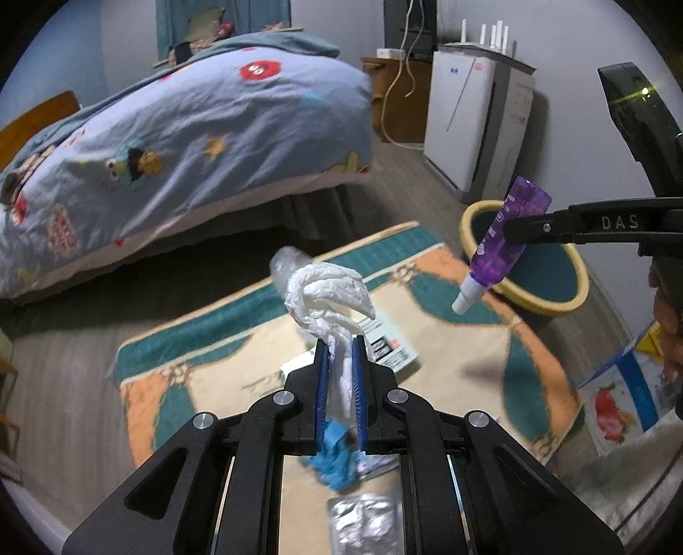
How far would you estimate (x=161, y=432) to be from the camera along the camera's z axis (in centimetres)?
20.9

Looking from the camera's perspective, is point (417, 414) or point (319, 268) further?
point (319, 268)

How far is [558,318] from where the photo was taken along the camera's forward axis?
1.824 feet

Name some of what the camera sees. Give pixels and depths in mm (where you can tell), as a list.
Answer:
- bed (171, 141): 363 mm
- rug (448, 342): 287 mm
- white tissue wad (329, 295): 127 mm
- grey floor (64, 350)
- wooden cabinet (397, 98): 1097 mm
- white appliance (465, 124): 724 mm

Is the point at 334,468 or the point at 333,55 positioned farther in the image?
the point at 333,55

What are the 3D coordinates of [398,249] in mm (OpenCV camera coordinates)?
(84, -49, 386)

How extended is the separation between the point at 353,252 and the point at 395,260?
0.205 feet

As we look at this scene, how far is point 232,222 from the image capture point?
523 mm

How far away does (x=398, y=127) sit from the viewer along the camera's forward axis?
4.060 feet

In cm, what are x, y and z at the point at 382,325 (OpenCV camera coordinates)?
(4.4, 4.7, 28.2)

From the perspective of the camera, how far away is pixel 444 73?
0.71 meters

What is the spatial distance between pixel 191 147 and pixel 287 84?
20.5 cm

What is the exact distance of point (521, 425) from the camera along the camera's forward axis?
0.21 meters

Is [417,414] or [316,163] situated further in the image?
[316,163]

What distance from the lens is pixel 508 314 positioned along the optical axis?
11.89 inches

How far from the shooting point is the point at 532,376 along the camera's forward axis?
244 mm

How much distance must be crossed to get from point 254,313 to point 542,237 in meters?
0.31

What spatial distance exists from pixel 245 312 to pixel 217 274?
0.43m
